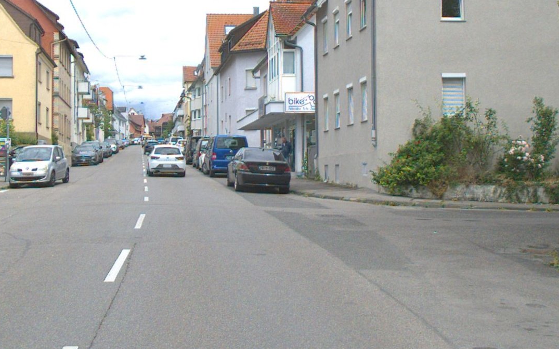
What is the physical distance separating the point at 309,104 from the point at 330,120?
756cm

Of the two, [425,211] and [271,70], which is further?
[271,70]

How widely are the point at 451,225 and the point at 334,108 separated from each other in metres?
15.8

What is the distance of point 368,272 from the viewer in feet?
35.0

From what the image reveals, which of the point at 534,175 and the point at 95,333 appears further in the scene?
the point at 534,175

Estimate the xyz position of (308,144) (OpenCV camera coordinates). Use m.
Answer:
(1.41, -1.44, 41.57)

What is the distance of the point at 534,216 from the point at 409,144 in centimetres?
669

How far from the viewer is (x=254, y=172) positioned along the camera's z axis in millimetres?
28448

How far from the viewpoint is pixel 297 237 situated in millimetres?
14486

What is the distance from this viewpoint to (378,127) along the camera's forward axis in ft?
87.5

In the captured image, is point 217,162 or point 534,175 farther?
point 217,162

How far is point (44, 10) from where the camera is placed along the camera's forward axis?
253 feet

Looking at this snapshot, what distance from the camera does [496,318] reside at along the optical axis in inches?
313

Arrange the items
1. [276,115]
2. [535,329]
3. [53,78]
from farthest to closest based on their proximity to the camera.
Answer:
1. [53,78]
2. [276,115]
3. [535,329]

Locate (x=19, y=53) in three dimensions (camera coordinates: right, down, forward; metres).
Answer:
(-18.28, -8.13, 57.80)

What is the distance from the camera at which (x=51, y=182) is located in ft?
105

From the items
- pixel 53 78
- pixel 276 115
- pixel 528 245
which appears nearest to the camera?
pixel 528 245

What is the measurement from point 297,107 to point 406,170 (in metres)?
15.4

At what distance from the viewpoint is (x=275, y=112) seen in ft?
138

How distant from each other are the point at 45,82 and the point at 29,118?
6.08 m

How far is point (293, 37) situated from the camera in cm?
4142

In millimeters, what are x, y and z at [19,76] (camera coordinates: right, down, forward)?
(-18276, -6596, 57805)

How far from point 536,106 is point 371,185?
5.61 metres
